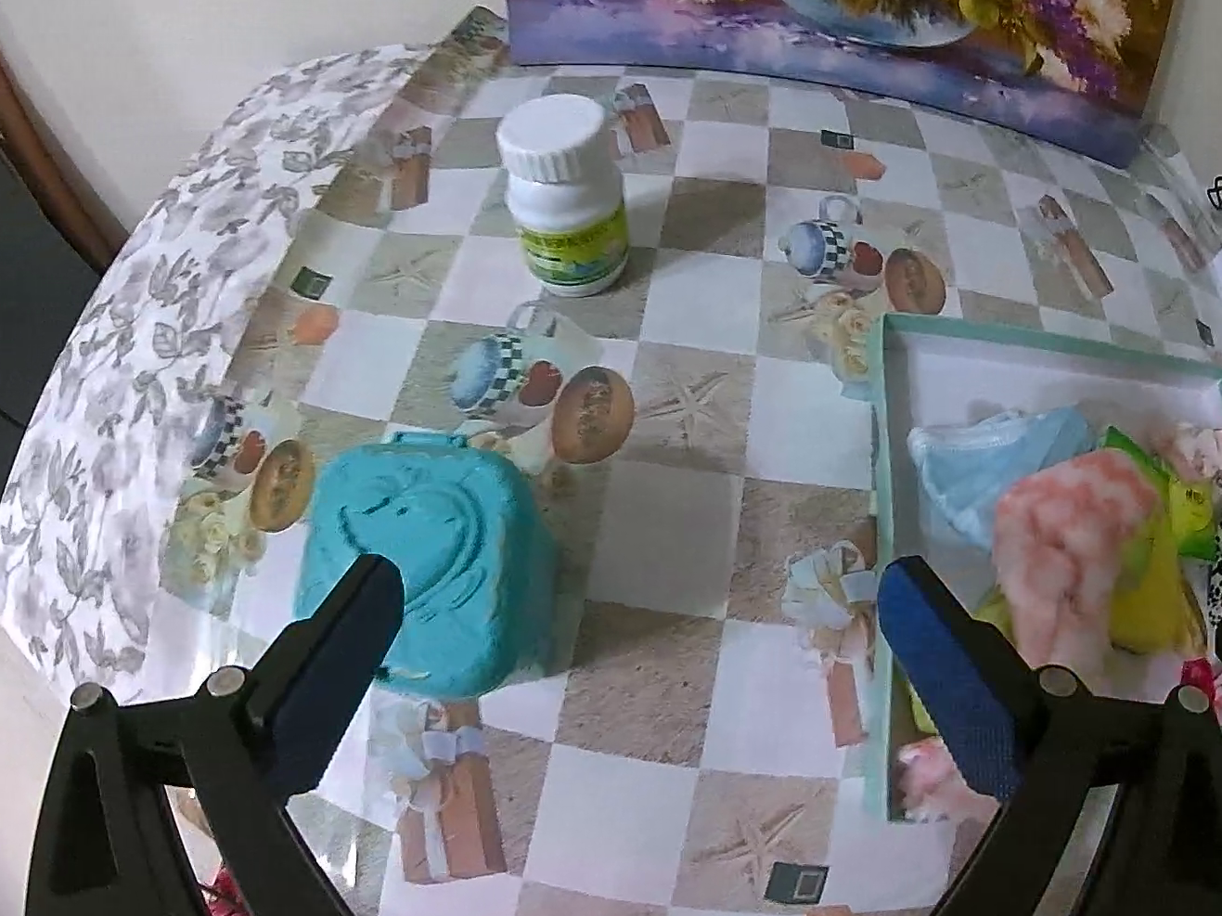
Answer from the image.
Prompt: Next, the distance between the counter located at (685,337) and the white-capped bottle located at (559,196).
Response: around 9.9 cm

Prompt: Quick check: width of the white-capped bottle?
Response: around 5.7 cm

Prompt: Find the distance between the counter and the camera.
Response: around 29.6 cm

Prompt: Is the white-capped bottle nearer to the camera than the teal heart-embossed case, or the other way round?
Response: the teal heart-embossed case

